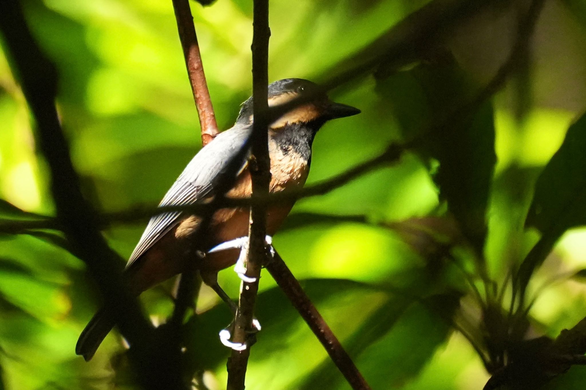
Prompt: How far is the bird @ column 204, row 184 from where the picture was taken? Answer in a sentence.
Response: The distance between the lens and the bird @ column 204, row 184 is 0.271 metres.

Prompt: Please report the distance between the lens and the green leaf @ column 449, row 137. Answer in a sentence.
Response: The distance between the lens and the green leaf @ column 449, row 137 is 0.279 metres.

Prompt: What depth does the camera see the point at column 404, row 88 at? Answer in a sentence.
Response: The depth of the point at column 404, row 88 is 0.285 metres.

Prompt: Kindly provide the distance between the green leaf @ column 449, row 137 and the bird @ column 204, row 184. Answer in a sentence.
Response: A string stretched from the green leaf @ column 449, row 137 to the bird @ column 204, row 184 would measure 0.086 metres.

Prompt: depth of the point at column 79, row 68
Answer in a sentence.
Response: The camera depth at the point at column 79, row 68 is 0.304 metres.

